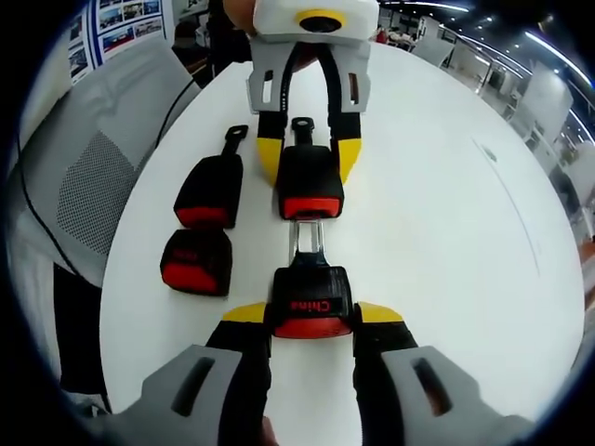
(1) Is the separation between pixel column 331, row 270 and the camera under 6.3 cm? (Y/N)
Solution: N.
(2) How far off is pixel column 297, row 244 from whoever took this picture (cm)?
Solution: About 14.3 cm.
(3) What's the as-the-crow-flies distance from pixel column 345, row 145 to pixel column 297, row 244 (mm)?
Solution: About 89 mm.
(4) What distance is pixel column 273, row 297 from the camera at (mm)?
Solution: About 114 mm.
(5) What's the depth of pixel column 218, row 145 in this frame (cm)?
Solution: About 21.7 cm.
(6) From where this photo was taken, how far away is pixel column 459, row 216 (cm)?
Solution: About 17.3 cm.
